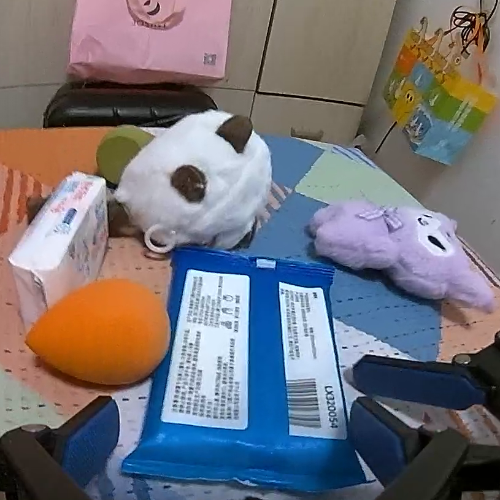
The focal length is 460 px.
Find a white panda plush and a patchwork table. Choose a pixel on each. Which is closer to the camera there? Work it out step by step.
White panda plush: at (201, 183), depth ≈ 21.2 cm
Patchwork table: at (354, 183), depth ≈ 37.1 cm
Depths: 21.2 < 37.1
Closer to the camera: white panda plush
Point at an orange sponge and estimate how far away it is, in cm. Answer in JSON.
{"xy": [102, 333], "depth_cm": 15.4}
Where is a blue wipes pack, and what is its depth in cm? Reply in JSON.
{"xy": [248, 359], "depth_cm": 18.0}
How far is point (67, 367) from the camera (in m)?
0.157
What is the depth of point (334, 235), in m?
0.250
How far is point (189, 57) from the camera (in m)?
0.819
